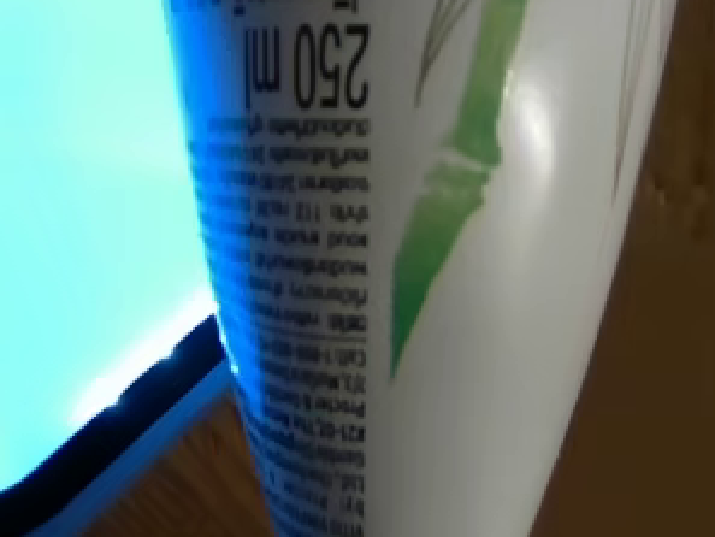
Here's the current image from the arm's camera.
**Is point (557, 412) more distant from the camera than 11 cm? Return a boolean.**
False

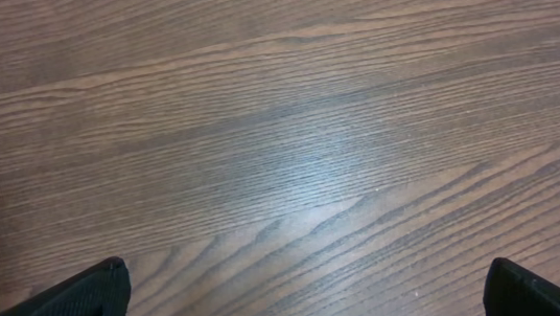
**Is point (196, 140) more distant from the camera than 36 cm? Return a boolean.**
False

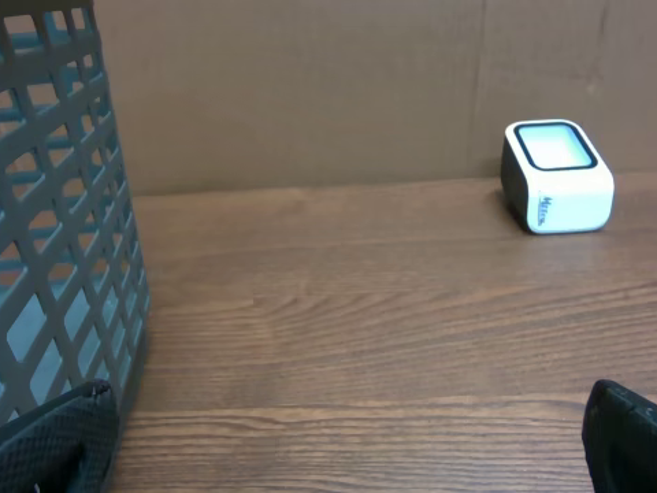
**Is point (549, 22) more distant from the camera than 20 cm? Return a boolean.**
True

